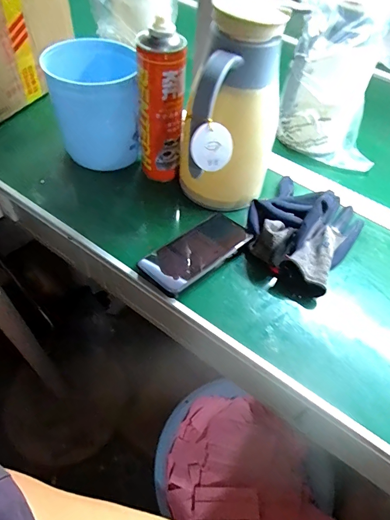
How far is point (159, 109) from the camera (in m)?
0.480
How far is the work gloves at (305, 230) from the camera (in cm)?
51.8
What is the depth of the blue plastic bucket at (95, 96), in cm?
56.9
